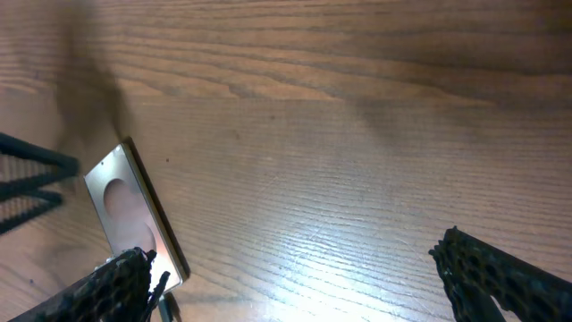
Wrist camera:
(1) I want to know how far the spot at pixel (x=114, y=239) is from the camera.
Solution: 315 mm
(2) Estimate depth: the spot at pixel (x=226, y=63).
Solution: 274 mm
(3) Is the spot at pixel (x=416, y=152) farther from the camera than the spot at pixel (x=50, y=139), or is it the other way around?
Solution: The spot at pixel (x=50, y=139)
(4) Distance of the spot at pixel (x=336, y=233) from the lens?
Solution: 232 mm
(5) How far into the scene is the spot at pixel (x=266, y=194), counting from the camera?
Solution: 255 mm
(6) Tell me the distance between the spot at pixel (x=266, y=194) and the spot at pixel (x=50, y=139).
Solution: 314 mm
